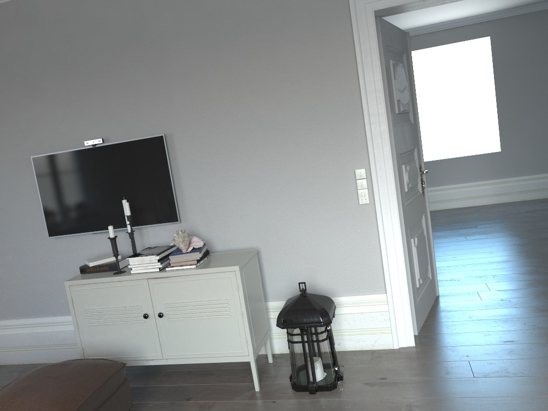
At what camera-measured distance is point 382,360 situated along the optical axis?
2.89 meters

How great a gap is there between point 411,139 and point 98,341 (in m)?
2.52

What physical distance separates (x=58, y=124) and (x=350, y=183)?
2.09m

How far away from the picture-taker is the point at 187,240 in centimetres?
287

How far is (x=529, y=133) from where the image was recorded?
6905 millimetres

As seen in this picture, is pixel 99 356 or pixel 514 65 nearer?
pixel 99 356

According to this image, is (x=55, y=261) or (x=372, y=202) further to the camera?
(x=55, y=261)

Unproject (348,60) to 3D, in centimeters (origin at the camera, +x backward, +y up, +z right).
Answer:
(-285, 85, 45)

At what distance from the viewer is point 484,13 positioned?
22.0 feet

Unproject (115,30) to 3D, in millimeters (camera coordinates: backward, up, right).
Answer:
(-3159, 1142, -1053)

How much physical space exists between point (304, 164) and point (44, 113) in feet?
6.24

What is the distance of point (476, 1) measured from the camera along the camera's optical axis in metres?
5.87

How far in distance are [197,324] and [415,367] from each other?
1289mm

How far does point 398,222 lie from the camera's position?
2.92m

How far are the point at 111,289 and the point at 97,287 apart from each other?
3.9 inches

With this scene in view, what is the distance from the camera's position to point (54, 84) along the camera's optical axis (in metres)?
3.33

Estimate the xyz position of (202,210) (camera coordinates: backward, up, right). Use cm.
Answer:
(-322, -6, -49)

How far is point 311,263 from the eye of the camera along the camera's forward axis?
310 cm

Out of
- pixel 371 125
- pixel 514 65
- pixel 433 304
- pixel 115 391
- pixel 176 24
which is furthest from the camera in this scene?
pixel 514 65

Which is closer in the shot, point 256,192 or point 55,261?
point 256,192

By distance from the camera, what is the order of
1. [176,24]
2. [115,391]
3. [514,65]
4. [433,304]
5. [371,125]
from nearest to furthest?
[115,391]
[371,125]
[176,24]
[433,304]
[514,65]

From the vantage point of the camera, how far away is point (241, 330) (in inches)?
107

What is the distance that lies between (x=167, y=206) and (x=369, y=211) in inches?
53.0
